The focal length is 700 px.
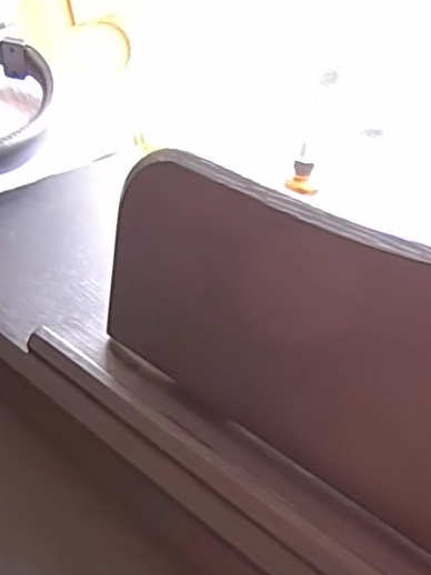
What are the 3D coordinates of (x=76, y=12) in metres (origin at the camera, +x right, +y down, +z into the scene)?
(-0.131, -0.255, 0.644)

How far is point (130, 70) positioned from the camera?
678 millimetres

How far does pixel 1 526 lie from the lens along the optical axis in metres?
0.41

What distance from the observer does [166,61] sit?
0.68m

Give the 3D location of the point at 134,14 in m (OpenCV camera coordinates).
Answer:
(-0.078, -0.256, 0.660)

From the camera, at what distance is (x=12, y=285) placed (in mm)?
450

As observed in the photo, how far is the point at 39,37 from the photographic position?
2.093 ft

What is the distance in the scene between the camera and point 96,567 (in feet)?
1.27

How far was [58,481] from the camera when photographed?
1.423ft

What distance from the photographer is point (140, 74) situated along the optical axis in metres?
0.68

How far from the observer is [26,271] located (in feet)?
1.51
